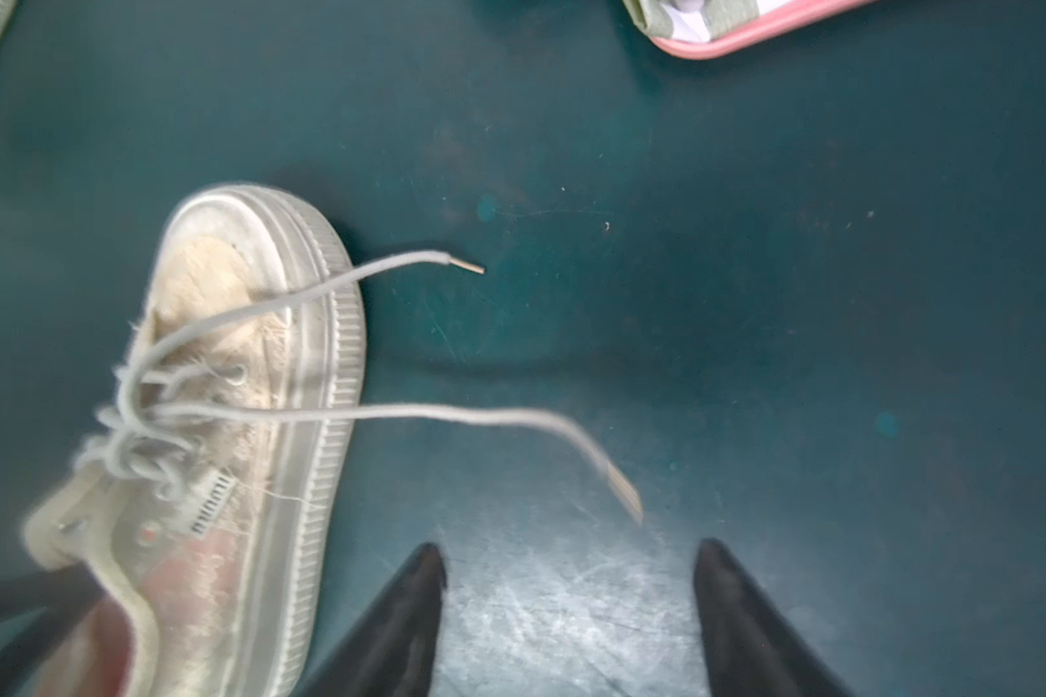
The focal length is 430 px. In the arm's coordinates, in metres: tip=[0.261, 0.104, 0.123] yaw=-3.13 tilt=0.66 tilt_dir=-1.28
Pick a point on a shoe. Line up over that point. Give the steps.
Shoe: pixel (193, 503)
Where the gripper would land: (616, 482)
Offset right in the image ≈ -0.176 m
Offset up in the image ≈ -0.005 m
Image right, in the arm's axes = (cos(yaw), sin(yaw)) = (cos(-3.13), sin(-3.13)) = (-1.000, -0.012)
Image up, in the arm's axes = (-sin(yaw), cos(yaw)) = (0.012, -1.000)
Move = offset right · image right + offset up · image up = -0.176 · (-1.000, -0.012) + (-0.005) · (0.012, -1.000) = (0.176, 0.007) m
New position = tip + move = (0.261, 0.104) + (0.176, 0.007) = (0.437, 0.111) m
Distance to move = √(0.176² + 0.007²) = 0.176 m
Lined up before moving (within 0.02 m)? 0.176 ≥ 0.02, so no
